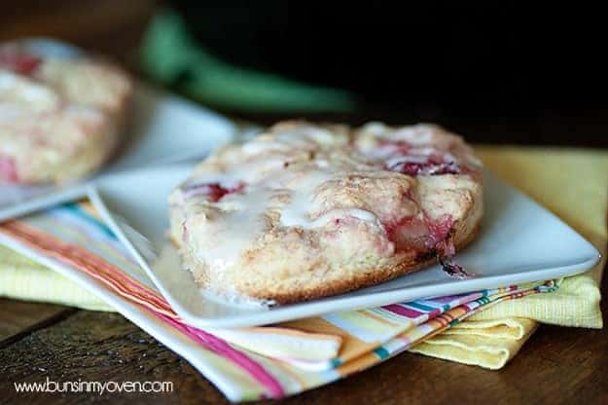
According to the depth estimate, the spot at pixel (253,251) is 36.1 cm from the camera.
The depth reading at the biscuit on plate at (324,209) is 37.4 cm.
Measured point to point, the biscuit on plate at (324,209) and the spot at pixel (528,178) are 11.7 cm apart.
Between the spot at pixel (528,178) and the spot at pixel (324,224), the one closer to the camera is the spot at pixel (324,224).
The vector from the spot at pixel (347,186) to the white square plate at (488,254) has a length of 4.8 cm.
